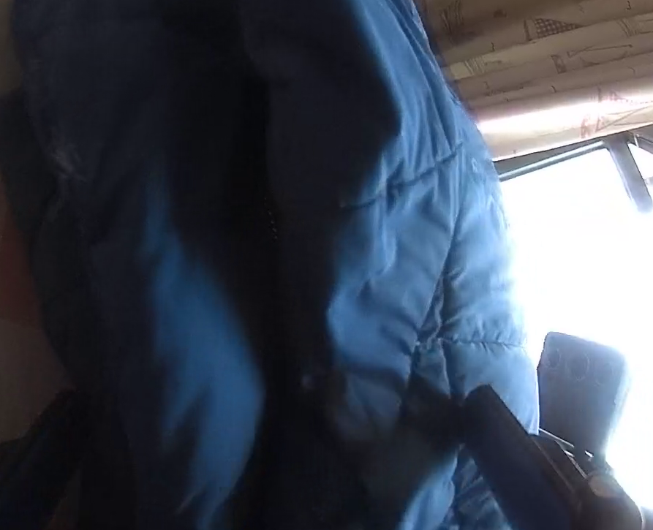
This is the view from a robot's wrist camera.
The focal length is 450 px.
Pixel (594, 120) is less than 30 centimeters from camera, true? Yes or no? Answer: No
In terms of distance from the camera, does pixel (613, 103) exceed pixel (26, 313)? Yes or no? Answer: Yes
Find out if pixel (561, 120) is farther than 30 centimeters from the camera
Yes or no? Answer: Yes
Estimate the distance between the camera and pixel (554, 69). Use cm. Answer: 69.1 centimeters
am i right that pixel (552, 5) is further from camera than pixel (613, 123)
Yes or no? Answer: Yes
